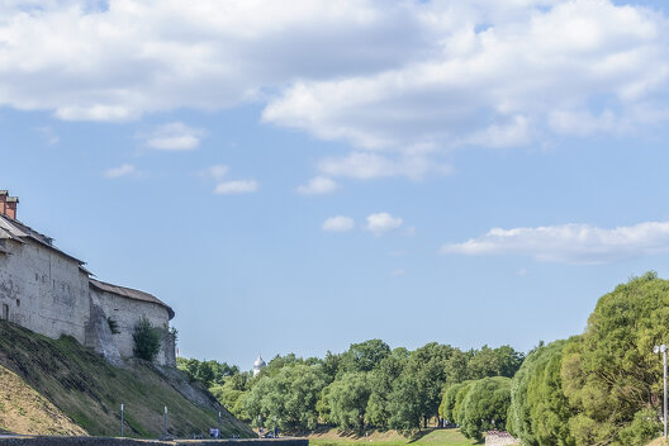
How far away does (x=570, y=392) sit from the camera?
73.4 m

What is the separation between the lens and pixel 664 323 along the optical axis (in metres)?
68.2

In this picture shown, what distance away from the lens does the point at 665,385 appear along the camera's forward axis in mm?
63636

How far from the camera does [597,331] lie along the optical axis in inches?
2870

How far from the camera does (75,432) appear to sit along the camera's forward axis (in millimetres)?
68545

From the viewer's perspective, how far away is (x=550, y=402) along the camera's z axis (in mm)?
78957
